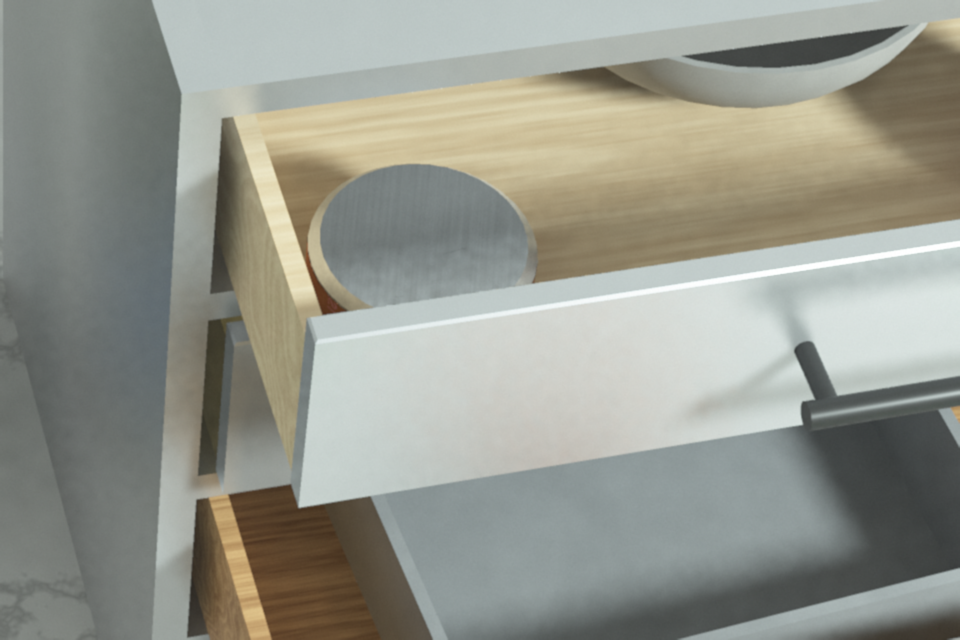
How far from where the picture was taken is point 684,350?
1.264 m

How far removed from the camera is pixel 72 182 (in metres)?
1.518

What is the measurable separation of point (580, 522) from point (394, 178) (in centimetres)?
27.5

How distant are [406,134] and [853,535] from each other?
12.05 inches

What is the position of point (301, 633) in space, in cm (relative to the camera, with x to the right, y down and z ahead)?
(-7.5, 13.2, 150.4)

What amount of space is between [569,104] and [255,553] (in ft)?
0.835

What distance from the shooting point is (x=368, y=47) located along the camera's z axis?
127.2 cm

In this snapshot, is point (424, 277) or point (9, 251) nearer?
point (424, 277)

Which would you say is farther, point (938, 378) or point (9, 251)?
point (9, 251)

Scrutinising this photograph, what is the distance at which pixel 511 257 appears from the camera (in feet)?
4.298

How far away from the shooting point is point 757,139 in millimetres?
1412

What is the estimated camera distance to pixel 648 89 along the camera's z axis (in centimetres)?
142.4

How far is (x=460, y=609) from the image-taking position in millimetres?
1516

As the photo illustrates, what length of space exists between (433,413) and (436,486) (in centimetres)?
31.0

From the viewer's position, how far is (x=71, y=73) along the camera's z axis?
1477 mm

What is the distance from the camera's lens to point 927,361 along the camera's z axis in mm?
1311

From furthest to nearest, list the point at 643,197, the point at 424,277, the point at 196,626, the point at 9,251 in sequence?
the point at 9,251, the point at 196,626, the point at 643,197, the point at 424,277

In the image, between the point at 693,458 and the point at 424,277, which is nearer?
the point at 424,277

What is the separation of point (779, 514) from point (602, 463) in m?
0.081

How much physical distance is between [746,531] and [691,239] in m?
0.226

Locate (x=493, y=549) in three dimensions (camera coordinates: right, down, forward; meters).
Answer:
(0.006, 0.099, 1.539)

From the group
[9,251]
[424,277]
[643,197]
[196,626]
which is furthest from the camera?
[9,251]

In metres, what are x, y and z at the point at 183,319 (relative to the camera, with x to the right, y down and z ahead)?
(-0.111, 0.000, 1.340)
